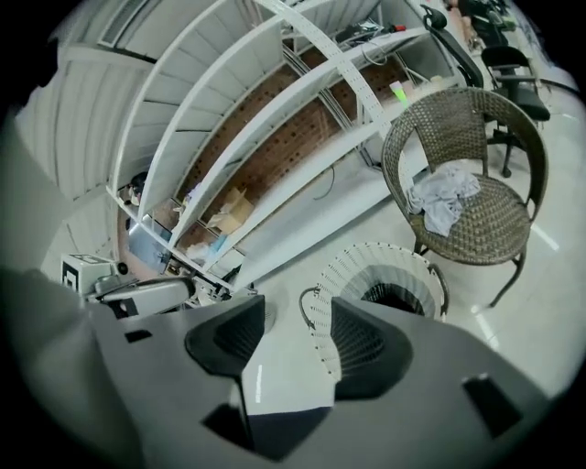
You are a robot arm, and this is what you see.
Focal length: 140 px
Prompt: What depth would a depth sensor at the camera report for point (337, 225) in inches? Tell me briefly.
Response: Somewhere near 40.0 inches.

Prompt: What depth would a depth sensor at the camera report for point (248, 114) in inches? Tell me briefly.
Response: Somewhere near 40.7 inches.

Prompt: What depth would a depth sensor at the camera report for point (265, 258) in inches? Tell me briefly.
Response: Somewhere near 55.2 inches.

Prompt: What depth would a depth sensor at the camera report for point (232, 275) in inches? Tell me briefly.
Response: Somewhere near 82.9 inches.

